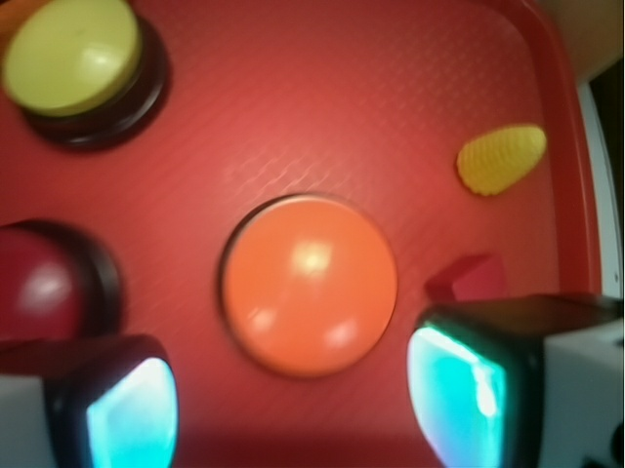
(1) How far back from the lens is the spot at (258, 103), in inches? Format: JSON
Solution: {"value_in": 6.9}
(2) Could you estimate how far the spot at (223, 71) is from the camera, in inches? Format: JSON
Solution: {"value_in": 7.0}
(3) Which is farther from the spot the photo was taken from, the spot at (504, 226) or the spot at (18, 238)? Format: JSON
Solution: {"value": "spot at (504, 226)"}
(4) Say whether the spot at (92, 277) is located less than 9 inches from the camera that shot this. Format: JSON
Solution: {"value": true}
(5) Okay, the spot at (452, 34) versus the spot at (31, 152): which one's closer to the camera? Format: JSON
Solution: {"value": "spot at (31, 152)"}
